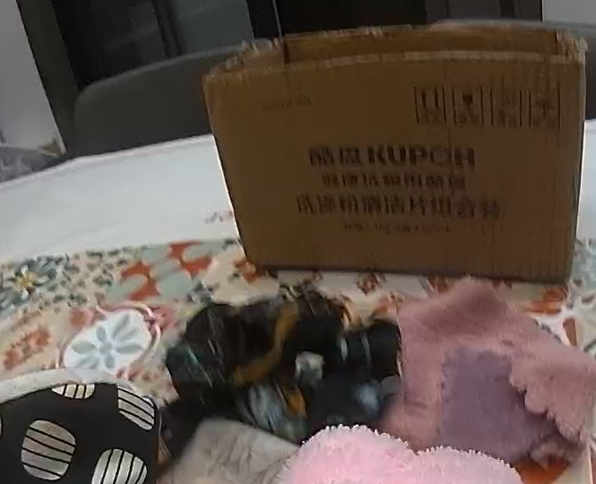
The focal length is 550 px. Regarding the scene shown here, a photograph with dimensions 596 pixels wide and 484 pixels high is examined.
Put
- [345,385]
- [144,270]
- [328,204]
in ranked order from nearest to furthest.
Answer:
1. [345,385]
2. [328,204]
3. [144,270]

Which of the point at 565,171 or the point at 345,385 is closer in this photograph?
the point at 345,385

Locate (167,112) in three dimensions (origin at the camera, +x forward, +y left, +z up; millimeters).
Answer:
(825, 201, 207)

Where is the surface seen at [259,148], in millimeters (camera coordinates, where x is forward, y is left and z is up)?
(363, 26, 63)

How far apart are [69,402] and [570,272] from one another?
0.308 m

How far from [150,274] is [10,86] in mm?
1775

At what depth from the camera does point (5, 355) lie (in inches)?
16.60

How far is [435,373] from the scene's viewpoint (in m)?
0.279

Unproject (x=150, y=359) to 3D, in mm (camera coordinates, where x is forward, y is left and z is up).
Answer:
(363, 102, -76)

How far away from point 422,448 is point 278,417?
0.223ft

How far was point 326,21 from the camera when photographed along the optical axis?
335.0 cm

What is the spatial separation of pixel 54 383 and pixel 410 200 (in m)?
0.254

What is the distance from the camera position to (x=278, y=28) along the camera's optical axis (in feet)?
5.215

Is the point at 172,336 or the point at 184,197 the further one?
the point at 184,197

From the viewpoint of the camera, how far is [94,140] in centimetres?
86.2

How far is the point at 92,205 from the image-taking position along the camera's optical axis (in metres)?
0.664

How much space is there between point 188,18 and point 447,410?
5.555ft

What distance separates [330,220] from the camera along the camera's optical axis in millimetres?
375

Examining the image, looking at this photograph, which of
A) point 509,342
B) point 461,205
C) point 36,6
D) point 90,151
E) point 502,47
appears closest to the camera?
point 509,342

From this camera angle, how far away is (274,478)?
22.6cm

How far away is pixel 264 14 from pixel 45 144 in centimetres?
93.8

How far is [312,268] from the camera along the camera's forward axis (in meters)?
0.409

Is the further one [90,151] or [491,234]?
[90,151]
